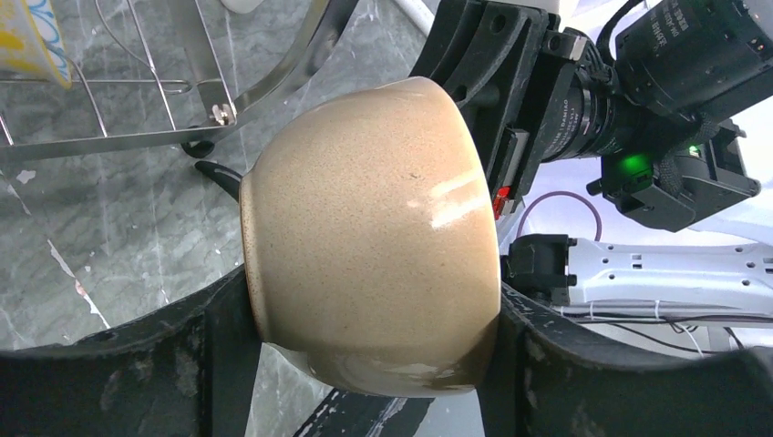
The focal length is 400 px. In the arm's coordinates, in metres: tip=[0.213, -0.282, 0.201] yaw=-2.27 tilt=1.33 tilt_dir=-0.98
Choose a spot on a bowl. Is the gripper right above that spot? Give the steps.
Bowl: at (368, 231)
Spot straight below the gripper: (166, 299)
Offset right in the picture ≈ -0.043 m (measured in the arm's xy plane; from this camera angle, the point appears right of the landing spot)
Offset up in the picture ≈ -0.003 m
Picture right, in the arm's axes = (cos(yaw), sin(yaw)) = (cos(-2.27), sin(-2.27)) = (-0.644, -0.765)
Picture up, in the arm's axes = (-sin(yaw), cos(yaw)) = (0.765, -0.644)
Move = offset right × picture right + offset up × picture up = -0.043 × (-0.644, -0.765) + (-0.003) × (0.765, -0.644) = (0.025, 0.035) m
Target = tip + move = (0.213, -0.282) + (0.025, 0.035) = (0.238, -0.247) m
Length of the move = √(0.025² + 0.035²) = 0.043 m
Lined up (within 0.02 m)? 0.043 ≥ 0.02, so no
